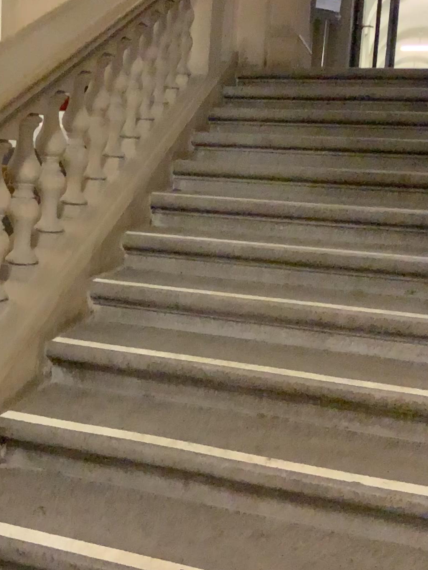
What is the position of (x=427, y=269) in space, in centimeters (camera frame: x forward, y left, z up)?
(256, -81, 6)

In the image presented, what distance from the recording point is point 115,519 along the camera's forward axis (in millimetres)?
1801

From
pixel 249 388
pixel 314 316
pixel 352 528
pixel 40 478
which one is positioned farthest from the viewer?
pixel 314 316

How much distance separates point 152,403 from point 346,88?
2683 millimetres

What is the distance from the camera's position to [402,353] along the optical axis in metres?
2.27

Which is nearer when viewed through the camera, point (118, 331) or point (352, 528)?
point (352, 528)

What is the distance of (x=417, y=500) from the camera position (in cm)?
173

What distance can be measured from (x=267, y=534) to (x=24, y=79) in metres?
1.52

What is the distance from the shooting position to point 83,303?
2564 millimetres

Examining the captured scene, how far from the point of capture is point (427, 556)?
1.72 metres

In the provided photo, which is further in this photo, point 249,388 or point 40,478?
point 249,388

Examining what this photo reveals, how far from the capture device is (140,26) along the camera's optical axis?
3.10 metres

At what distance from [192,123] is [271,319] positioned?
5.87 feet

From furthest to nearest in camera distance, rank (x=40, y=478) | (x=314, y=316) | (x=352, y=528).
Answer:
(x=314, y=316) → (x=40, y=478) → (x=352, y=528)

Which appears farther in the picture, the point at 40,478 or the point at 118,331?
the point at 118,331

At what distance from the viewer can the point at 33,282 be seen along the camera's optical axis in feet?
7.77

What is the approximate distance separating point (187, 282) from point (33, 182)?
70cm

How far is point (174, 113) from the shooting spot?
12.0 ft

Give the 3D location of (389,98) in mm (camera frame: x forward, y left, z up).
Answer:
(3894, -1029, 1096)

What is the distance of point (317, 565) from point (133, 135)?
2206 mm

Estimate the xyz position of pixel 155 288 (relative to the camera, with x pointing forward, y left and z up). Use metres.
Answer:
(2.57, 0.23, -0.01)

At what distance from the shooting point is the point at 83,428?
1961 millimetres

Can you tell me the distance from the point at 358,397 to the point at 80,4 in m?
1.99
